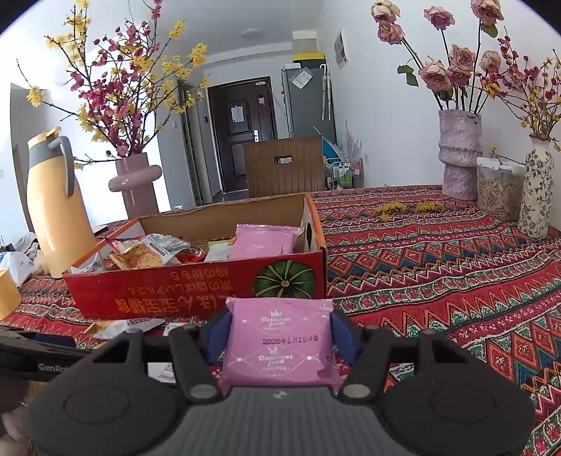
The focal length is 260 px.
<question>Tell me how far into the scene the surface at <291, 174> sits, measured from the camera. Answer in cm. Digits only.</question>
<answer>124.3</answer>
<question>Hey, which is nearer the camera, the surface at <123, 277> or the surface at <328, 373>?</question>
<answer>surface at <328, 373></answer>
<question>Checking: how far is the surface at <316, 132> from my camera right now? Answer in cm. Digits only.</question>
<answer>287.8</answer>
